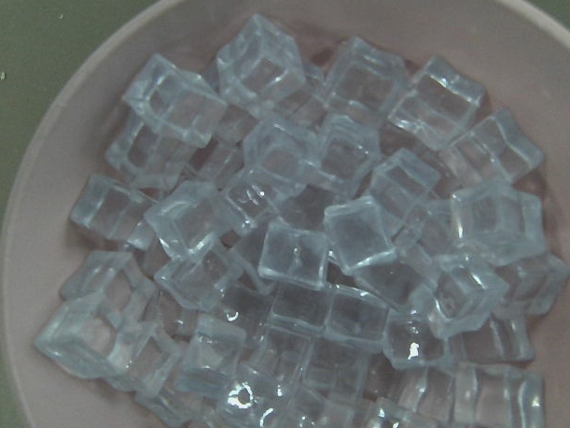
estimated depth of pixel (x=244, y=378)	181 mm
pixel (x=383, y=87) depth value	168 mm
distance from camera to pixel (x=231, y=243)	182 mm
depth of pixel (x=407, y=292)	177 mm
pixel (x=126, y=417) depth	179 mm
